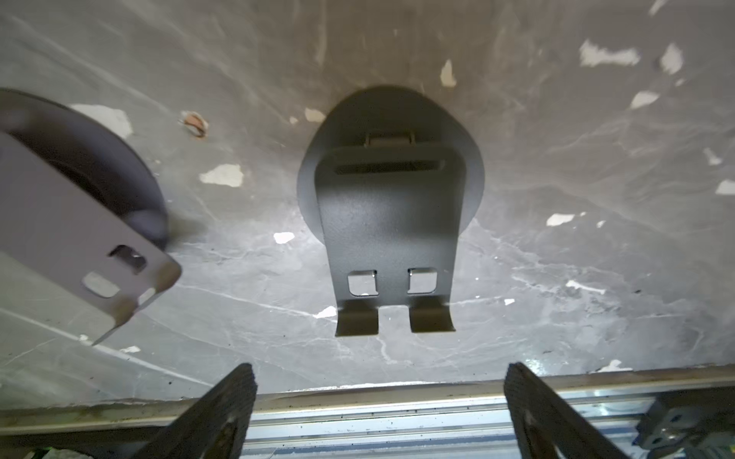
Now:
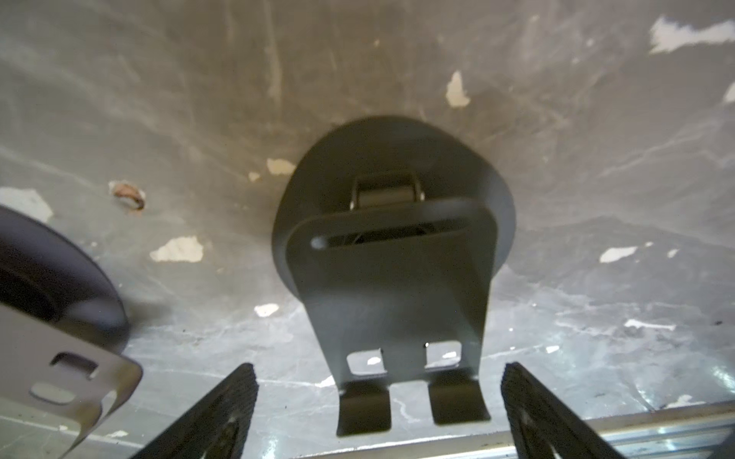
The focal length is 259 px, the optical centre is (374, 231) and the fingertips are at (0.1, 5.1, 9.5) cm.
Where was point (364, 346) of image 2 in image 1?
[362, 266]
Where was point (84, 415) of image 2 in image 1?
[120, 311]
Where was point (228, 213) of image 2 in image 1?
[269, 148]
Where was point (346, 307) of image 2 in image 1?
[352, 227]
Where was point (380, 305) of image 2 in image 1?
[379, 229]
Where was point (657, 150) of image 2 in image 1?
[586, 137]
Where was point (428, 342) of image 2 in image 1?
[412, 269]
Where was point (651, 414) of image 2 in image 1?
[589, 376]
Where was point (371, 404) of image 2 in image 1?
[364, 318]
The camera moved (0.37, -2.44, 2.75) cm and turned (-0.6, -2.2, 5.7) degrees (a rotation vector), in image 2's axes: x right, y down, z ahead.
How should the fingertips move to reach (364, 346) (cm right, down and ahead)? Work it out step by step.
Match in image 1: (362, 266)
Lens distortion: small
Corrected for the turn = (362, 266) rotated by (0.6, 2.2, -5.7) degrees = (375, 264)
Disparity in y = 264 − 346 = -82 px
Pixels from centre = 264 − 231 = 33 px
Depth = (focal length × move down − pixels from centre × move ahead) ÷ disparity = (259 × (-2.44) − 33 × 2.75) ÷ (-82) = (-631.96 − 90.75) ÷ (-82) = -722.71 ÷ (-82) = 8.8 cm
Right of the camera ≈ -0.4 cm
Down from the camera ≈ 3.7 cm
From the fingertips = (right, down, depth) − fingertips = (-0.4, 3.7, 8.8) − (0.1, 5.1, 9.5) = (-0.5, -1.4, -0.7) cm
Is that point where the fingertips would close? maybe
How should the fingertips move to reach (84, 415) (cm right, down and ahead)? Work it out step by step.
Match in image 1: (120, 311)
Lens distortion: small
Corrected for the turn = (120, 311) rotated by (0.6, 2.2, -5.7) degrees = (148, 329)
Disparity in y = 329 − 415 = -86 px
Pixels from centre = 329 − 231 = 98 px
Depth = (focal length × move down − pixels from centre × move ahead) ÷ disparity = (259 × (-2.44) − 98 × 2.75) ÷ (-86) = (-631.96 − 269.5) ÷ (-86) = -901.46 ÷ (-86) = 10.5 cm
Right of the camera ≈ -11.8 cm
Down from the camera ≈ 7.0 cm
From the fingertips = (right, down, depth) − fingertips = (-11.8, 7.0, 10.5) − (0.1, 5.1, 9.5) = (-11.9, 1.9, 1.0) cm
Is that point where the fingertips would close? no
